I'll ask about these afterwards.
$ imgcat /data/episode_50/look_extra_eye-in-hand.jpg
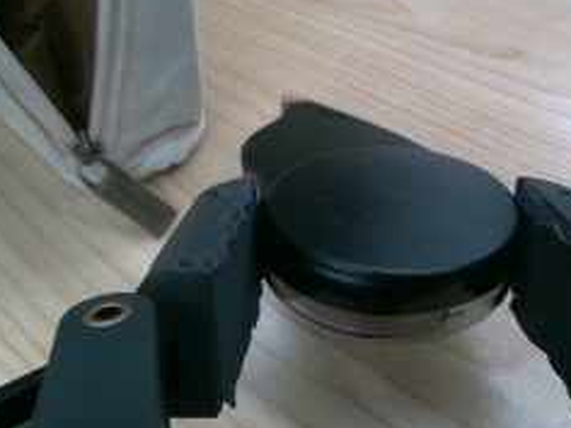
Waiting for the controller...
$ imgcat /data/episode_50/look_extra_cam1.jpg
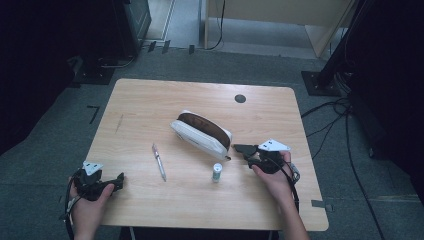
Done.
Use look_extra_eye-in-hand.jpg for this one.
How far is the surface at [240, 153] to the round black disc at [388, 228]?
approx. 8.8 cm
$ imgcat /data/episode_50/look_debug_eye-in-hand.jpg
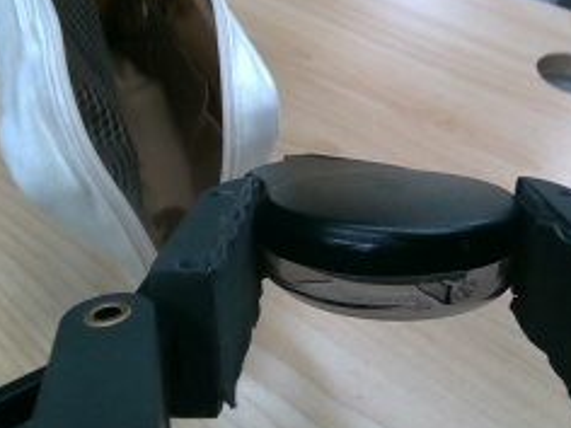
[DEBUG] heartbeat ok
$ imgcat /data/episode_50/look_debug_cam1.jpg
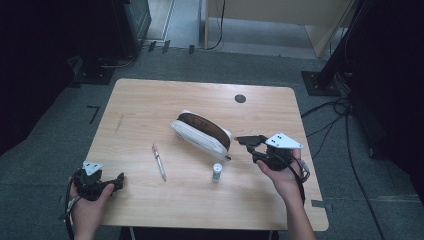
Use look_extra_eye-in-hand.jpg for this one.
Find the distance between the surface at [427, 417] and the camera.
approx. 11.9 cm
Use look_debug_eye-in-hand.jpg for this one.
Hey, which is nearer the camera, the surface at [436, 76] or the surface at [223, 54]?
the surface at [223, 54]
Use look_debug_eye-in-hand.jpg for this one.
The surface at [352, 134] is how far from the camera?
approx. 29.7 cm
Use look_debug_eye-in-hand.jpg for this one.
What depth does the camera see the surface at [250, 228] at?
approx. 9.1 cm
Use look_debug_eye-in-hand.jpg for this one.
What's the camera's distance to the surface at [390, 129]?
approx. 30.0 cm
